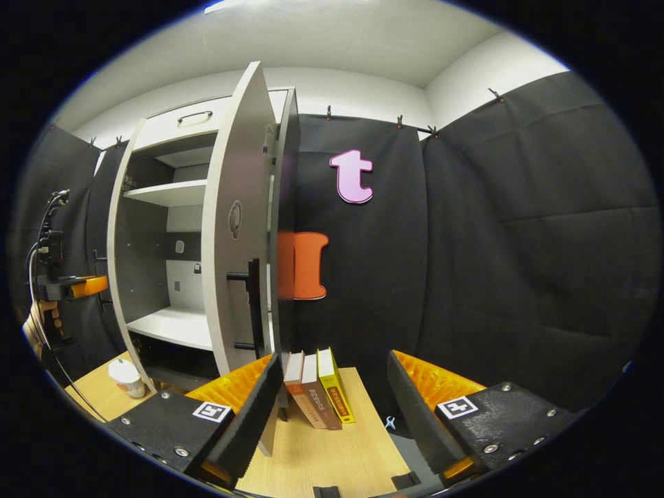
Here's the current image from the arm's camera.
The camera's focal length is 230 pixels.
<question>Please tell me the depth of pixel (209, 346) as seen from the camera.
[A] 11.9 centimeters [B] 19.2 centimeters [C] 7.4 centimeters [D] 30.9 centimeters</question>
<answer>B</answer>
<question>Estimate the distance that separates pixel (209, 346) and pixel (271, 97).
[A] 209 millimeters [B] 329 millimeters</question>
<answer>B</answer>
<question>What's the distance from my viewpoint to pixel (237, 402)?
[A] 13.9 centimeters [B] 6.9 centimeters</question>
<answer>B</answer>
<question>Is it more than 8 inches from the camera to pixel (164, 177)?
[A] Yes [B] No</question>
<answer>A</answer>
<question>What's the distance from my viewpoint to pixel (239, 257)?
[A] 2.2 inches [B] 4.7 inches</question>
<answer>B</answer>
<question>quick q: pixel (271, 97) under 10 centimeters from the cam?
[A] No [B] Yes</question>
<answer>A</answer>
